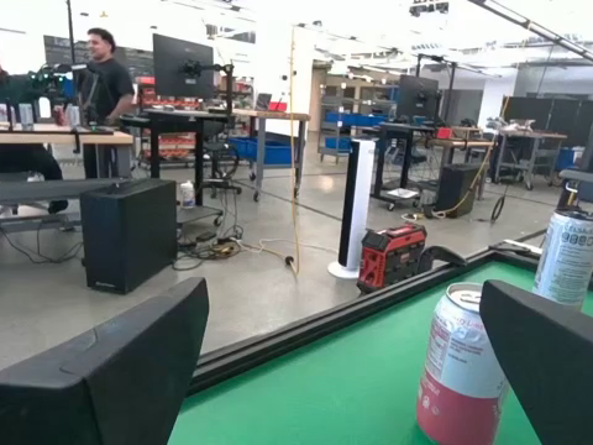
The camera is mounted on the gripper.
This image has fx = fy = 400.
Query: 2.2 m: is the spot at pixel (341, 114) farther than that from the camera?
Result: yep
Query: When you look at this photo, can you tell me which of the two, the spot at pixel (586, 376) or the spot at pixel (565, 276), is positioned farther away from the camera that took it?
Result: spot at pixel (565, 276)
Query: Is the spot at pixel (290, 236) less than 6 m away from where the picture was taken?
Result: yep
